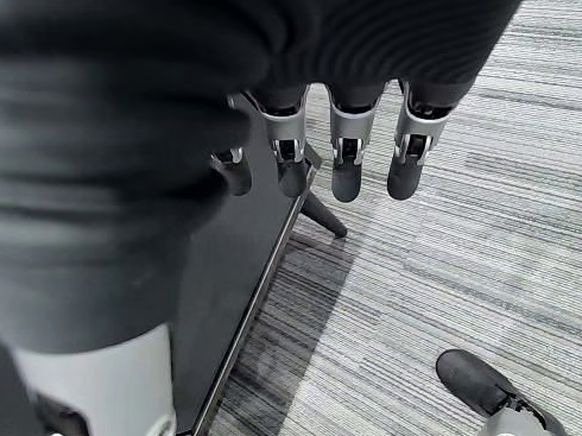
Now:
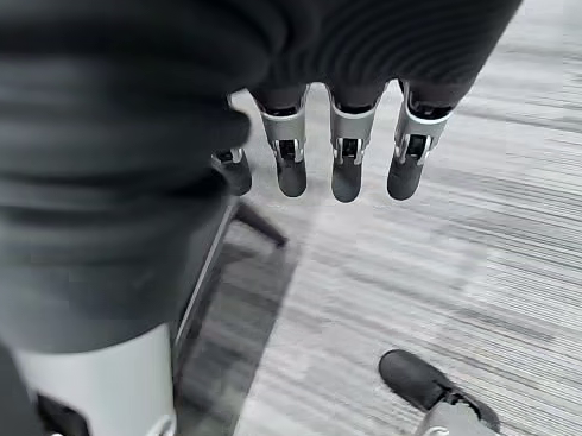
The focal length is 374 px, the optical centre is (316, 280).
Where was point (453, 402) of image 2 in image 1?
[517, 408]
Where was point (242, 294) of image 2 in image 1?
[301, 282]
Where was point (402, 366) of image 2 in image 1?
[461, 366]
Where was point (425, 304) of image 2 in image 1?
[490, 305]
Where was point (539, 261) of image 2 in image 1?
out of view
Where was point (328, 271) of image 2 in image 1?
[388, 265]
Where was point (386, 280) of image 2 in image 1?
[449, 278]
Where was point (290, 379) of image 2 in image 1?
[344, 369]
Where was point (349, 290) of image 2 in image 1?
[409, 285]
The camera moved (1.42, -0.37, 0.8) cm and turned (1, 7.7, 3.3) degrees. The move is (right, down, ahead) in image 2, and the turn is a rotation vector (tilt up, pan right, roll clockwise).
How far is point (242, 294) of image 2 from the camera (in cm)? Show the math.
Match in image 1: (301, 282)
Lens distortion: small
Corrected for the turn = (301, 282) rotated by (-1, -7.7, -3.3) degrees = (250, 291)
Parallax in x = 250 - 242 = 8 px, too small to triangulate
Depth by eye ≈ 71.5 cm
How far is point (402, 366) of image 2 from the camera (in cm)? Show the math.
Match in image 1: (461, 366)
Lens distortion: small
Corrected for the turn = (461, 366) rotated by (-1, -7.7, -3.3) degrees = (411, 362)
Parallax in x = 411 - 402 = 9 px, too small to triangulate
Depth by eye ≈ 58.7 cm
